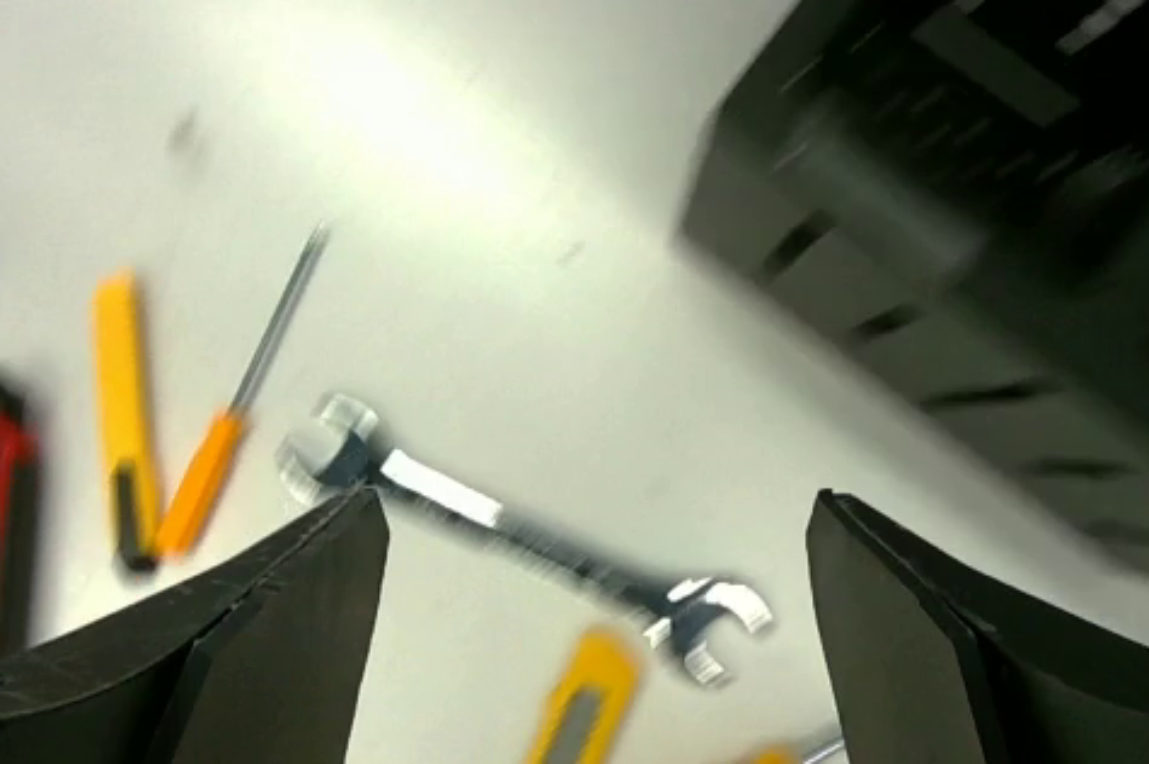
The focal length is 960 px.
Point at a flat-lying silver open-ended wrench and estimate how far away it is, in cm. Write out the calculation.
Pixel: (344, 453)
Opposite edges: (293, 433), (706, 629)
Apparent span = sqrt((706 - 293)**2 + (629 - 433)**2) = 457 px
Actual span ~ 15.5 cm
Depth = focal length * actual span / apparent span = 960 * 15.5 / 457 = 32.6 cm
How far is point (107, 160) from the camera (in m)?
0.333
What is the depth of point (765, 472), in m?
0.323
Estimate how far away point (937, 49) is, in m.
0.298
